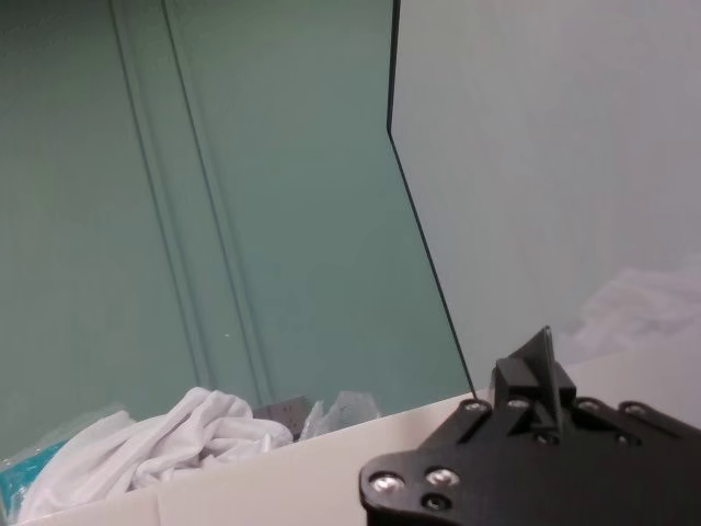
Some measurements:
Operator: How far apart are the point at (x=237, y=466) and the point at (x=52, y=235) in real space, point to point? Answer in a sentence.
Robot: The segment joining the point at (x=237, y=466) and the point at (x=52, y=235) has a length of 0.90 meters.
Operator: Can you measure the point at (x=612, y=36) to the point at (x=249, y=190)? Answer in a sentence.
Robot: The distance from the point at (x=612, y=36) to the point at (x=249, y=190) is 1.46 meters.
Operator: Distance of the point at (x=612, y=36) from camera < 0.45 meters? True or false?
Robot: True.
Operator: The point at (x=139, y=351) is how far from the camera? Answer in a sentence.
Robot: The camera's distance to the point at (x=139, y=351) comes out to 1.57 meters.
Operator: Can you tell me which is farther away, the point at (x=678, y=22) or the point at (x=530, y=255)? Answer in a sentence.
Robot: Checking the point at (x=678, y=22) against the point at (x=530, y=255), the farther from the camera turns out to be the point at (x=530, y=255).
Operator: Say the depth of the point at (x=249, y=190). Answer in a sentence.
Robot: The range from the camera to the point at (x=249, y=190) is 1.68 meters.
